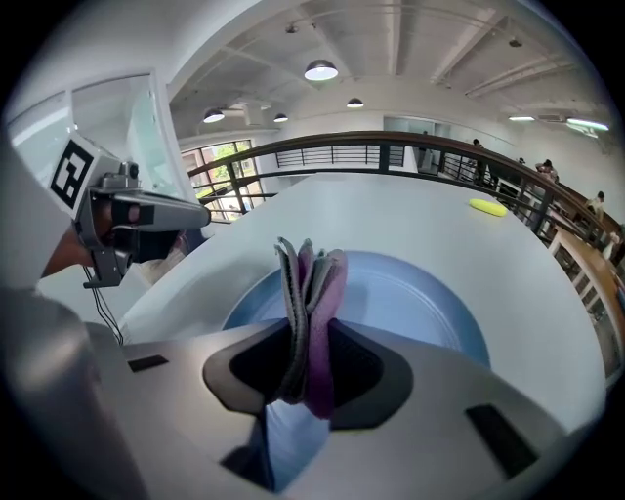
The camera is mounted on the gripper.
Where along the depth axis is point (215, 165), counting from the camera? 50.0 in
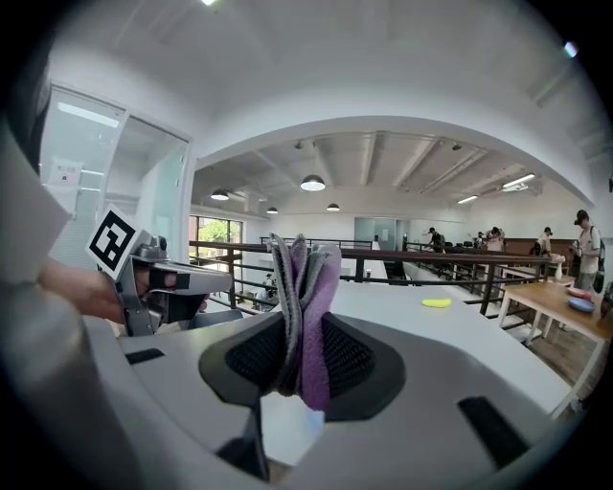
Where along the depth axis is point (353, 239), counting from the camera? 261.0 in
